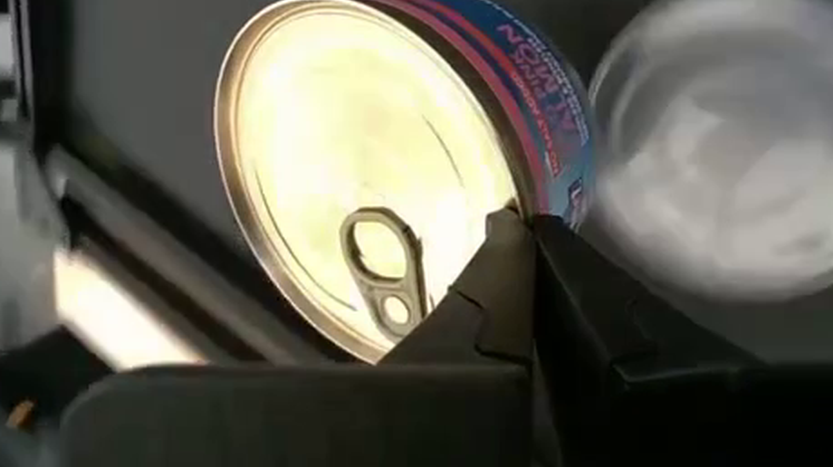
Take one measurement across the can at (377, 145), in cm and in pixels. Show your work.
Real span ≈ 8.9 cm
Edges: (245, 235), (541, 35)
Span in pixels = sqrt((541 - 245)^2 + (235 - 35)^2) = 357 px
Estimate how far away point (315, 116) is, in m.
0.13
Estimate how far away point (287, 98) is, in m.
0.13
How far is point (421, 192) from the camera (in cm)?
11.9
